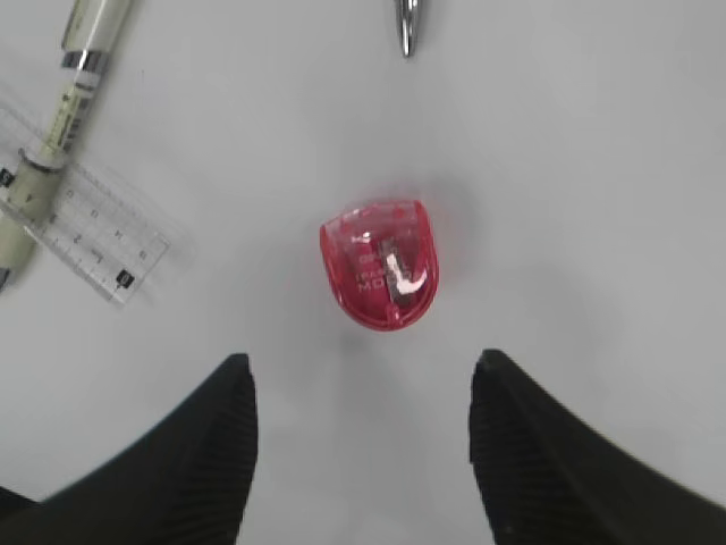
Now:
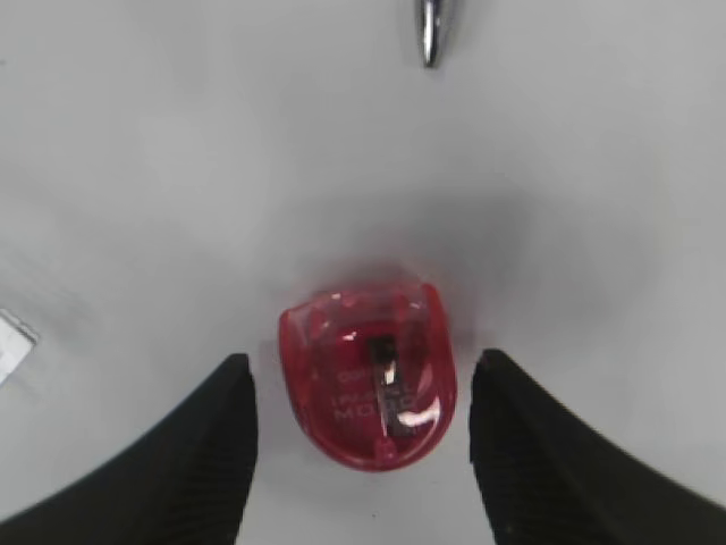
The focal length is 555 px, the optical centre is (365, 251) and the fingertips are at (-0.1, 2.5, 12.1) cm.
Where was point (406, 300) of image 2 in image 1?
[403, 211]
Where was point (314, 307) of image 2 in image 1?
[342, 219]
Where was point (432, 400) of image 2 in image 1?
[422, 273]
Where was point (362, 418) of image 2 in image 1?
[376, 288]
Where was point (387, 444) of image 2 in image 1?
[394, 308]
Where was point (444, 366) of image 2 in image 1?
[429, 251]
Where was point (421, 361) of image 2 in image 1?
[413, 249]
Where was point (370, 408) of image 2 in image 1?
[381, 281]
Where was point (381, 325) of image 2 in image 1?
[386, 227]
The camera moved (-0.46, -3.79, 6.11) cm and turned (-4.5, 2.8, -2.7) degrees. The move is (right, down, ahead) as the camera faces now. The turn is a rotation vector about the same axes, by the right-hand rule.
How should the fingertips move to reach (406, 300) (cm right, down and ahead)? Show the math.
Same point in image 1: (403, 211)
Lens distortion: small
Without the rotation = (403, 211) rotated by (4.5, -2.8, 2.7) degrees = (379, 168)
Parallax in y = 168 − 300 = -132 px
Pixels from centre = 168 − 251 = -83 px
Depth = (focal length × move down − pixels from centre × move ahead) / parallax = (555 × (-3.79) − (-83) × 6.11) / (-132) = (-2103.45 − (-507.13)) / (-132) = -1596.32 / (-132) = 12.1 cm
Right of the camera = (x − centre x) × depth / focal length = (406 − 365) × 12.1 / 555 = 0.9 cm
Down from the camera = (y − centre y) × depth / focal length = (300 − 251) × 12.1 / 555 = 1.1 cm
Offset = (right, down, depth) − fingertips = (0.9, 1.1, 12.1) − (-0.1, 2.5, 12.1) = (1.0, -1.4, 0.0) cm
Would closing now pinch that exact spot? maybe
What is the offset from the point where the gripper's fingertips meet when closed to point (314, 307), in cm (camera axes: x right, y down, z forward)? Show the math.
Same point in image 1: (342, 219)
Lens distortion: small
Without the rotation = (342, 219) rotated by (4.5, -2.8, 2.7) degrees = (317, 173)
Parallax in y = 173 − 307 = -134 px
Pixels from centre = 173 − 251 = -78 px
Depth = (focal length × move down − pixels from centre × move ahead) / parallax = (555 × (-3.79) − (-78) × 6.11) / (-134) = (-2103.45 − (-476.58)) / (-134) = -1626.87 / (-134) = 12.1 cm
Right of the camera = (x − centre x) × depth / focal length = (314 − 365) × 12.1 / 555 = -1.1 cm
Down from the camera = (y − centre y) × depth / focal length = (307 − 251) × 12.1 / 555 = 1.2 cm
Offset = (right, down, depth) − fingertips = (-1.1, 1.2, 12.1) − (-0.1, 2.5, 12.1) = (-1.0, -1.3, 0.0) cm
Would closing now pinch that exact spot? maybe
